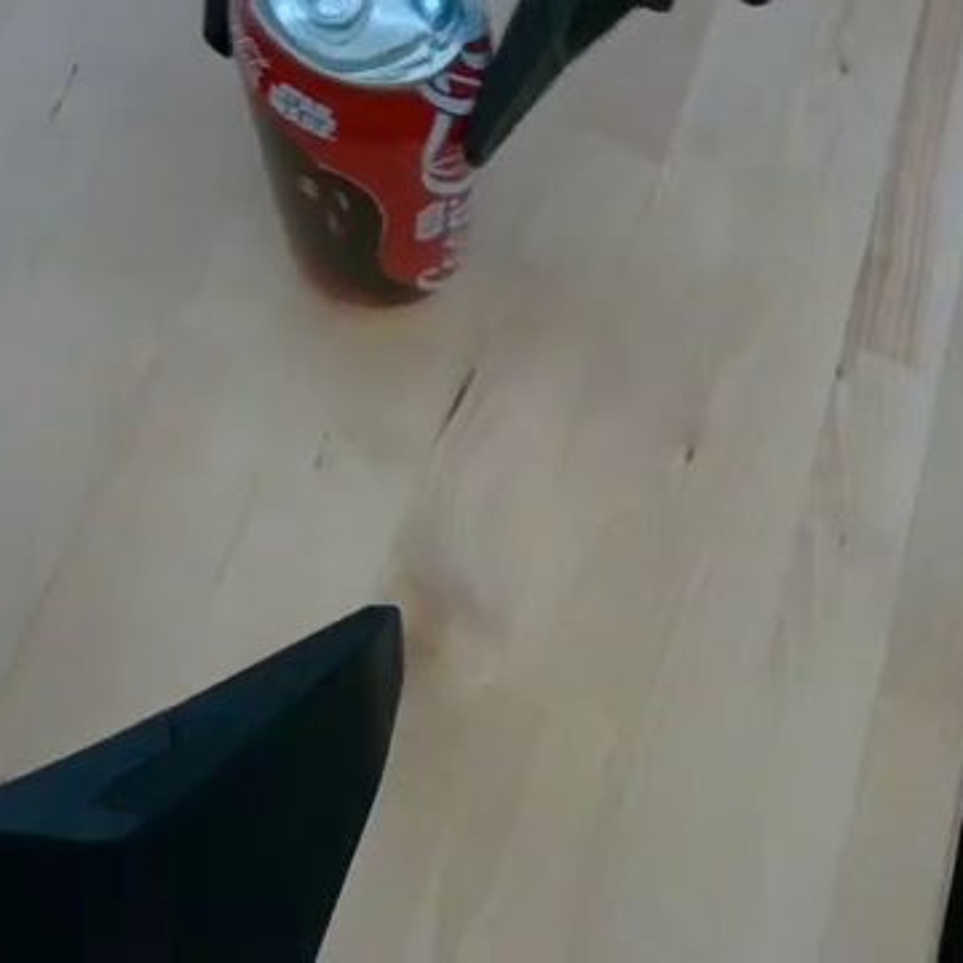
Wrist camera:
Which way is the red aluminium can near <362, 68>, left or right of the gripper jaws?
left
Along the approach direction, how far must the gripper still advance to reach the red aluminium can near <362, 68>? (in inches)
5.0
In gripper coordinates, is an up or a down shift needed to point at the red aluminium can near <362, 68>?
up
